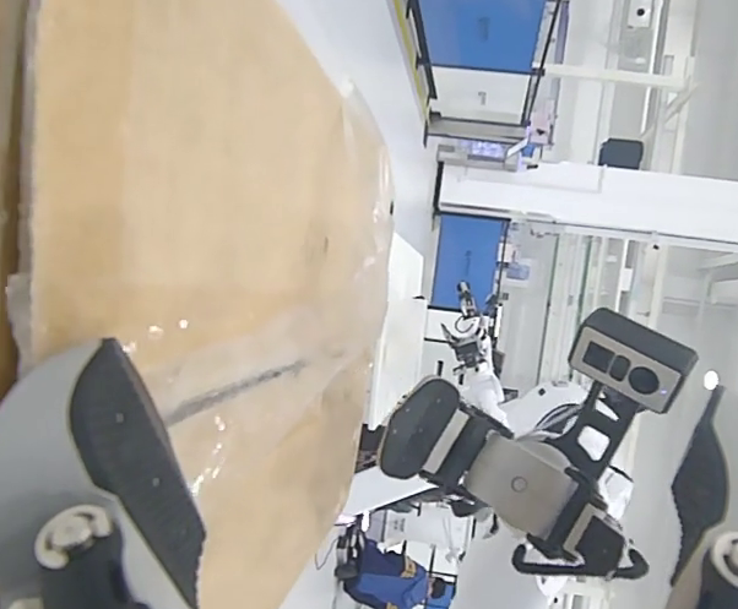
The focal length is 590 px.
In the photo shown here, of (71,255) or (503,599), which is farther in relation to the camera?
(503,599)

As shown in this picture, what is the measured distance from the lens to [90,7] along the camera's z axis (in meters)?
0.108

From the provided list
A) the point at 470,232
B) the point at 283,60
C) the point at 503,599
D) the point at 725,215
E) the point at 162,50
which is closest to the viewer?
the point at 162,50

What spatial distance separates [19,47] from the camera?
96mm

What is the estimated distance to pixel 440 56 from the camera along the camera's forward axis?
496.2 cm

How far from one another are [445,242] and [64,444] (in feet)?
22.655

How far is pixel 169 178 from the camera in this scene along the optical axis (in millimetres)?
137

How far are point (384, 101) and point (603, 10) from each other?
10.401ft

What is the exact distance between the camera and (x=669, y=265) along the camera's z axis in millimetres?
6536

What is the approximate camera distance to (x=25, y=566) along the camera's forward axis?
8.1 centimetres

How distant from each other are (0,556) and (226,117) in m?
0.118

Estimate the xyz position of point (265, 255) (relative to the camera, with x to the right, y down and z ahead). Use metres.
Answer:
(-0.034, -0.016, 0.201)

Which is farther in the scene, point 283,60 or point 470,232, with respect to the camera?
point 470,232

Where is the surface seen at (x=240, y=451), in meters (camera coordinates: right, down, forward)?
(-0.043, 0.050, 0.199)

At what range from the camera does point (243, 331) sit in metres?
0.189

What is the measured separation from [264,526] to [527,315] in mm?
7138

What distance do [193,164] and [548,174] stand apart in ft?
21.702

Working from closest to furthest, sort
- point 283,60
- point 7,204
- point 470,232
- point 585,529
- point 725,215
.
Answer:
1. point 7,204
2. point 283,60
3. point 585,529
4. point 725,215
5. point 470,232

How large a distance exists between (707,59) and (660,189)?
1.372m

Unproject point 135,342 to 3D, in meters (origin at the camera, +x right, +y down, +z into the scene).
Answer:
(-0.050, 0.008, 0.130)

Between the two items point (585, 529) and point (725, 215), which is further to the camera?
point (725, 215)

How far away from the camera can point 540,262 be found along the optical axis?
278.24 inches

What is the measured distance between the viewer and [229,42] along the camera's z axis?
16.0 centimetres
